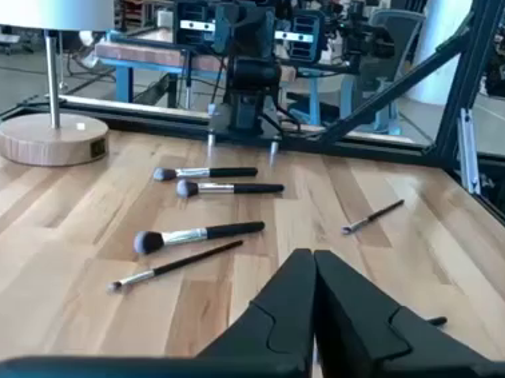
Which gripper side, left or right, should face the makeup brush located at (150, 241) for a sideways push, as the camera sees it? Left
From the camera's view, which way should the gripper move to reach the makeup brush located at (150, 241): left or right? Left
